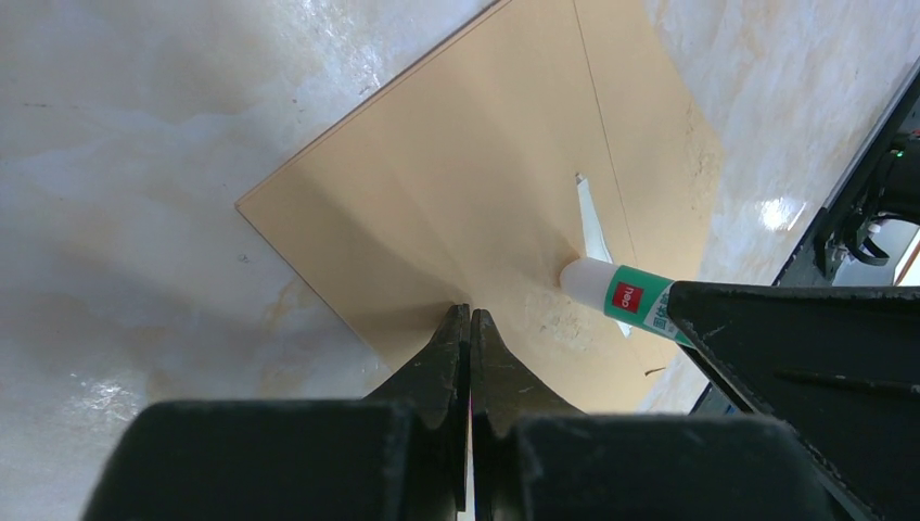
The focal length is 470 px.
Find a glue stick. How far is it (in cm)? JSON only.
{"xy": [624, 292], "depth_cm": 15.9}
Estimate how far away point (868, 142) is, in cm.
37.8
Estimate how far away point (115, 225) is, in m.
0.088
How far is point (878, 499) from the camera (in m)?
0.106
